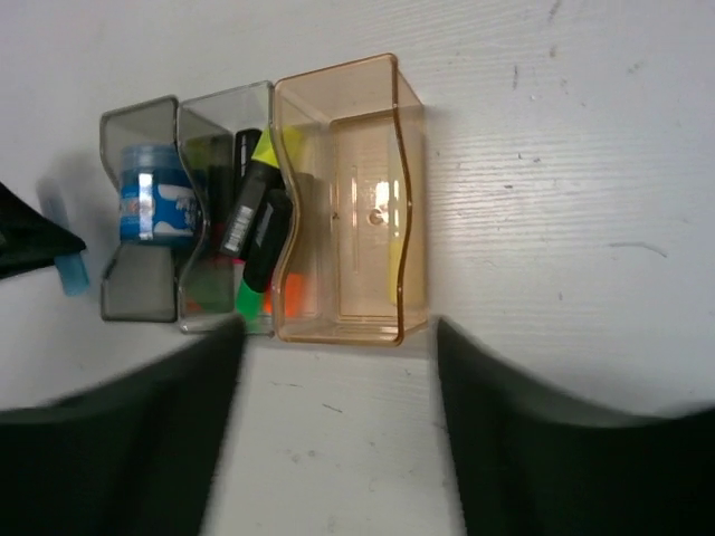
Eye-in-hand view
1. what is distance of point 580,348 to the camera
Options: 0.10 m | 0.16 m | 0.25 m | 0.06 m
0.25 m
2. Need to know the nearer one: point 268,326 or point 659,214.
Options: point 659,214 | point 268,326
point 659,214
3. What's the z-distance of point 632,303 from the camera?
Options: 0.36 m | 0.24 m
0.24 m
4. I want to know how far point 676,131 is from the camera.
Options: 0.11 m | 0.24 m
0.24 m
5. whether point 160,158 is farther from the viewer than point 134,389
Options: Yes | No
Yes
